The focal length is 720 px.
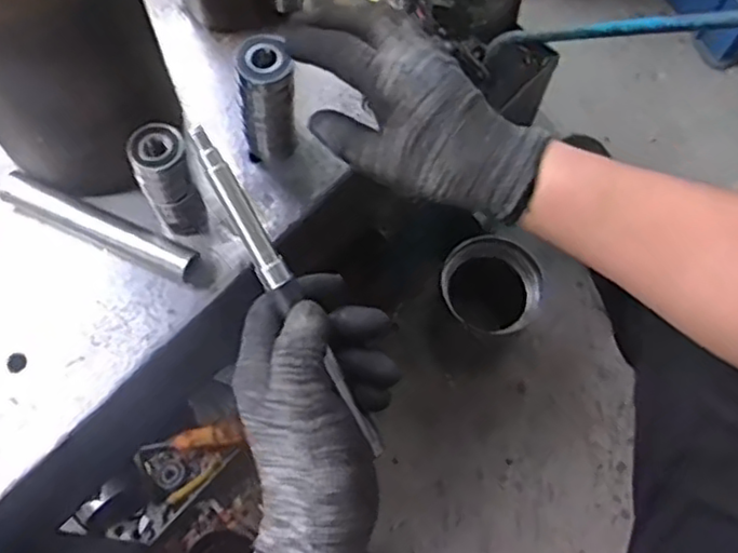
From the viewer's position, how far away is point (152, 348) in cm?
49.7

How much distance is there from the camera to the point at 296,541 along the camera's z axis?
1.153 feet

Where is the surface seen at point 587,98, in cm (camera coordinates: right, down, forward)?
(34.6, -28.2, 112.9)

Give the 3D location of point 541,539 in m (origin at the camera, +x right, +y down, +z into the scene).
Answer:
(0.216, 0.328, 0.889)

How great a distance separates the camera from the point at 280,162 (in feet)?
1.83

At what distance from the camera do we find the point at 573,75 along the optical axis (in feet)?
3.68

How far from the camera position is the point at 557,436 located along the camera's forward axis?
0.94m

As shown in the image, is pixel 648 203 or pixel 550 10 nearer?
pixel 648 203

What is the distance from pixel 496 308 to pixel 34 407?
64.5 cm

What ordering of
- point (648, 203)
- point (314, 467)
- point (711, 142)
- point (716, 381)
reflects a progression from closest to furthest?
point (314, 467)
point (648, 203)
point (716, 381)
point (711, 142)

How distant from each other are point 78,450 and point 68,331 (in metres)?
0.41

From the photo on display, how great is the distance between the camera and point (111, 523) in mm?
838

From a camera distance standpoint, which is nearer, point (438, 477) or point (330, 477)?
point (330, 477)

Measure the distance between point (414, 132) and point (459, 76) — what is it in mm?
58

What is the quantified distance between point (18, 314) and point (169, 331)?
106 mm

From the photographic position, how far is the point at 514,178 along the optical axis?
438 mm

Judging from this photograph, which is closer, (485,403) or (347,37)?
(347,37)

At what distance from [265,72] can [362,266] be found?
0.48 metres

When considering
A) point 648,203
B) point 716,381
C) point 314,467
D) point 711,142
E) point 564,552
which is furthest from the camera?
point 711,142

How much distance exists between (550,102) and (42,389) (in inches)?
35.29

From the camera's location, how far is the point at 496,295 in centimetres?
98.5

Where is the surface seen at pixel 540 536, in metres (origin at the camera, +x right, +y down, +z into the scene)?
(0.215, 0.325, 0.890)

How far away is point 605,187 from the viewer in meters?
0.43
